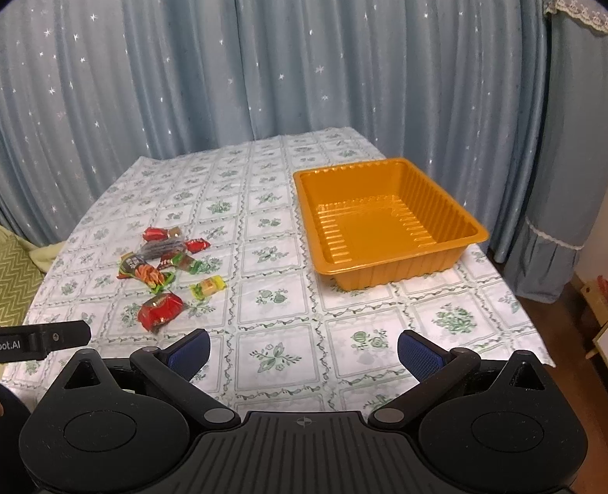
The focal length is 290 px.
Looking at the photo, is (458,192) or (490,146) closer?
(490,146)

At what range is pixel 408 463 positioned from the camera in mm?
39

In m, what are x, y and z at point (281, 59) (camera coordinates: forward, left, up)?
(0.830, 0.074, 0.628)

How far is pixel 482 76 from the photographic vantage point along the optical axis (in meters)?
0.897

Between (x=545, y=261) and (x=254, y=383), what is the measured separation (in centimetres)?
138.5

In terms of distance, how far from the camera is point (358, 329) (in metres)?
0.305

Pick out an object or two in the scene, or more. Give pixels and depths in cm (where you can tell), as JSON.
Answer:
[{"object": "floor", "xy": [557, 316]}, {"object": "tray", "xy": [386, 227], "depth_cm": 45.1}, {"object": "red packet", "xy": [160, 310], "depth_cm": 32.9}]

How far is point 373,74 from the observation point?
0.899 meters

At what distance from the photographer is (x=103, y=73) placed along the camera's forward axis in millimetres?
699

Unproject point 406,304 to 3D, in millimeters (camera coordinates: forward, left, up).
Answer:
(323, -120, -66)

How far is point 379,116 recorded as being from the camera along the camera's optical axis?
0.996 meters

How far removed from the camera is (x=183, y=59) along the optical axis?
79.5 centimetres

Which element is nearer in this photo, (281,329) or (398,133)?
(281,329)

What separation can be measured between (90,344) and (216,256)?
241mm

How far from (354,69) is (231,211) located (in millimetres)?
706

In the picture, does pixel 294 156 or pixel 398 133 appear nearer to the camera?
pixel 294 156

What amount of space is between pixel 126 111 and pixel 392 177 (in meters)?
0.913

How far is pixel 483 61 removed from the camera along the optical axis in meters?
0.854
